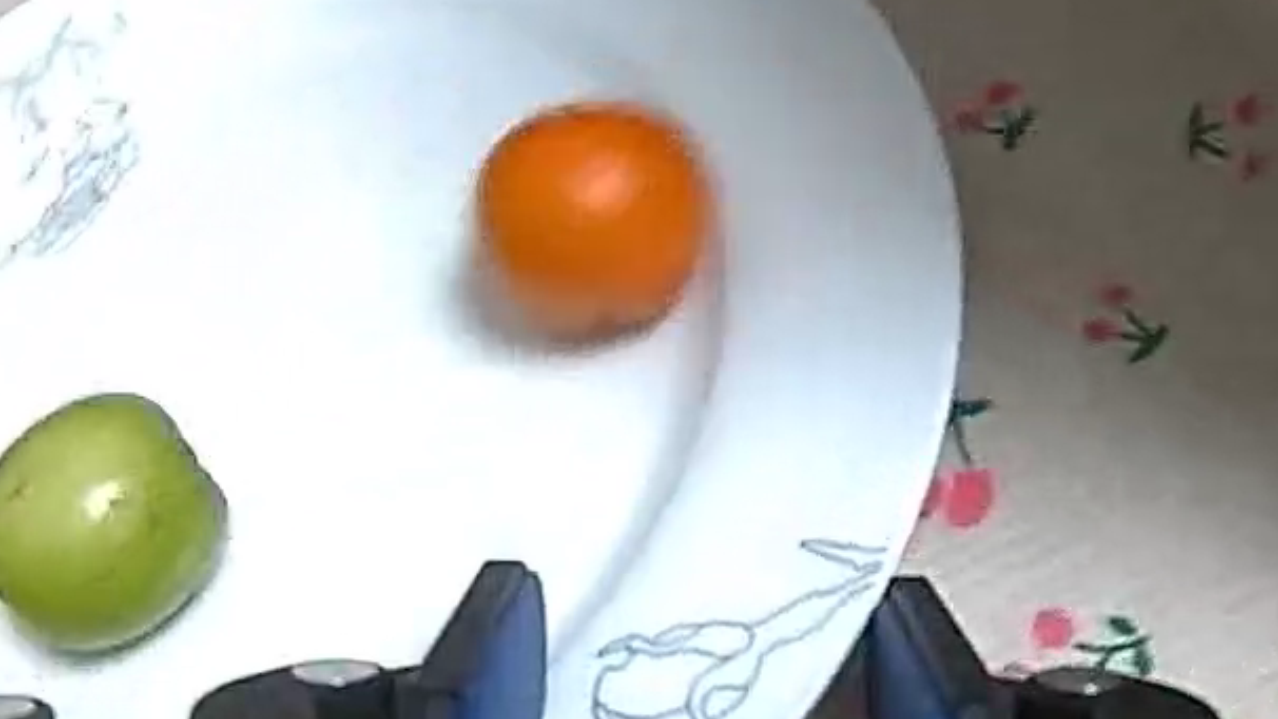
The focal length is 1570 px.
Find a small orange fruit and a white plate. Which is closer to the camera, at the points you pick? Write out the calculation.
Small orange fruit: pixel (591, 220), depth: about 18.2 cm
White plate: pixel (340, 22), depth: about 22.4 cm
Compare the depths: 18.2 < 22.4
Closer: small orange fruit
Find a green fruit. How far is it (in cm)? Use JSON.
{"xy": [93, 517], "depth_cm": 16.6}
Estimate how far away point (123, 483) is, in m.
0.168
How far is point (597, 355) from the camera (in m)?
0.188
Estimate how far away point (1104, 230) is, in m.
0.199
